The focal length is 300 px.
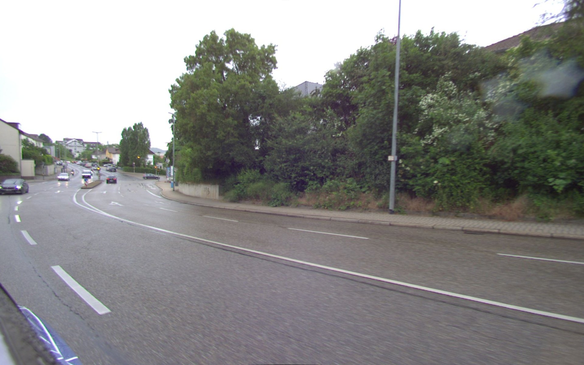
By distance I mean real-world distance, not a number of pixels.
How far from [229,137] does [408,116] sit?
1187 centimetres

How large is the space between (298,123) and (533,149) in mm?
10360

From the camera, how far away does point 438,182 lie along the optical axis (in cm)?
1169

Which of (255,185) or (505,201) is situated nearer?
(505,201)

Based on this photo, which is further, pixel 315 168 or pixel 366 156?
pixel 315 168

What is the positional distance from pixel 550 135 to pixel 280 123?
39.7ft

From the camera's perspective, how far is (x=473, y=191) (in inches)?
437

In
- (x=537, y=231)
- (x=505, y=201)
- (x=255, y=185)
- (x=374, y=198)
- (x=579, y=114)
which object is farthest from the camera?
(x=255, y=185)

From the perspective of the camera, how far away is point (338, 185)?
1543 centimetres

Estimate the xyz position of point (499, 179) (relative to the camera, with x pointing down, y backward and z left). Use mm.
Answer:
(-66, -11099, -7747)

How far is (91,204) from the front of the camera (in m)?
23.1

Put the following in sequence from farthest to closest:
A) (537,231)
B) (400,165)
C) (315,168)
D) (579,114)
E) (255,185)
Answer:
(255,185)
(315,168)
(400,165)
(579,114)
(537,231)

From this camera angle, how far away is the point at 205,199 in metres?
27.3

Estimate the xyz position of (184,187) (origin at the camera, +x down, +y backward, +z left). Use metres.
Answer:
(0.61, -33.77, 11.47)

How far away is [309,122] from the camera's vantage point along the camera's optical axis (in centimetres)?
1666

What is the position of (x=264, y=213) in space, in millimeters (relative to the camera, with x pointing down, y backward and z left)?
(1652, -16128, 1240)

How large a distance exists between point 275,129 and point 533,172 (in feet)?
40.9

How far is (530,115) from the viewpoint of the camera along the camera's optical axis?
36.1ft

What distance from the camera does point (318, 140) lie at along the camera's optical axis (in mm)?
17532

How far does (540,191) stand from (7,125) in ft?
252

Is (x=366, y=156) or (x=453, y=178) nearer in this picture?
(x=453, y=178)

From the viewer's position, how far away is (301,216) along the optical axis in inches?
555

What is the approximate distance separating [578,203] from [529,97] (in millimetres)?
3922
